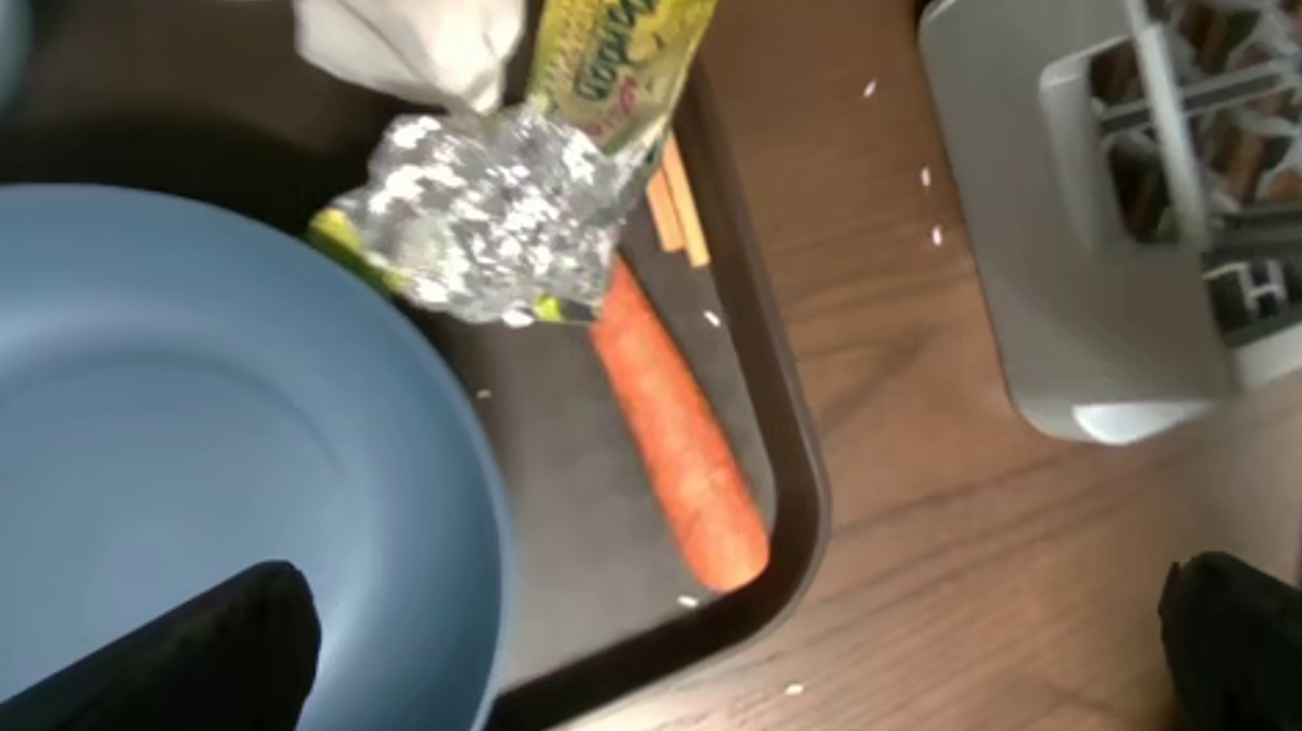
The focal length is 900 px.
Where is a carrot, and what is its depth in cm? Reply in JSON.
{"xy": [685, 449], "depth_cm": 27.7}
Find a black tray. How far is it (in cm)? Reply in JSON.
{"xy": [173, 103], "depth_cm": 25.9}
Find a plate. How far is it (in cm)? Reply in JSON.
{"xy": [156, 408], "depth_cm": 25.3}
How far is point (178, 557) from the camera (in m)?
0.255
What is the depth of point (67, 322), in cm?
23.9
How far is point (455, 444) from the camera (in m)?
0.244
